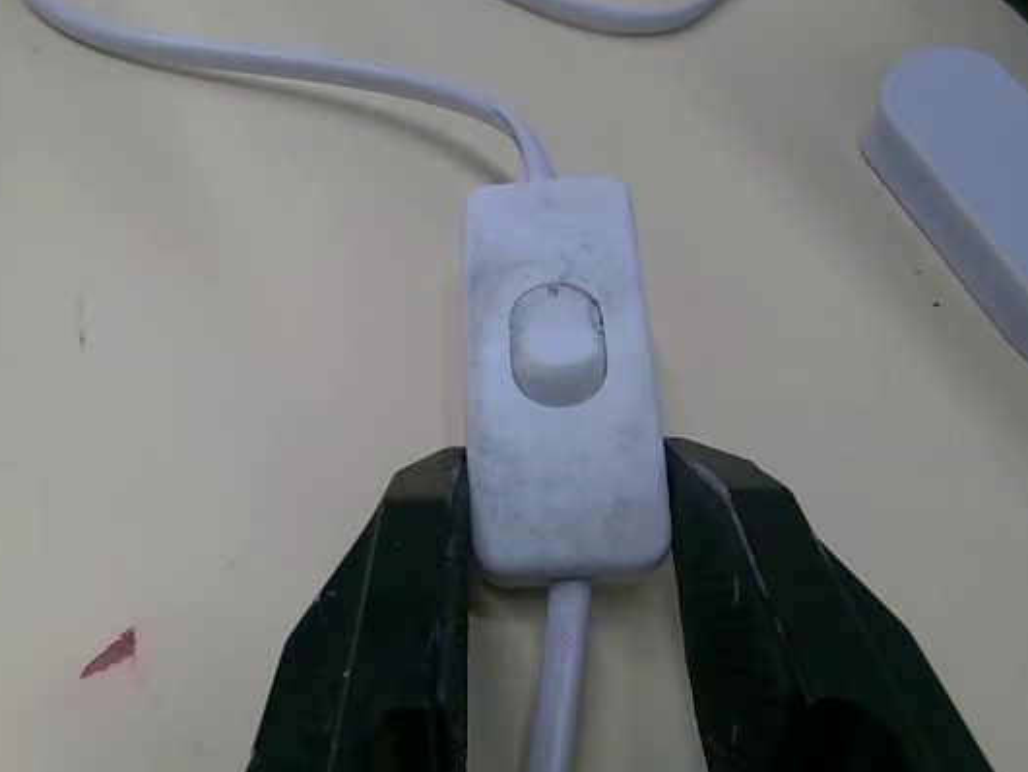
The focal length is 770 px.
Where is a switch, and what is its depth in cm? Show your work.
Pixel: (557, 402)
Opposite edges: (511, 345), (604, 345)
Size in the image = 604 - 511 = 93 px
True size ≈ 1.1 cm
Distance = focal length · true size / size in the image = 770 · 1.1 / 93 = 9.1 cm
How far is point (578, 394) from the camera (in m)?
0.091
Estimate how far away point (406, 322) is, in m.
0.121
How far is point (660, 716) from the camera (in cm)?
9.4
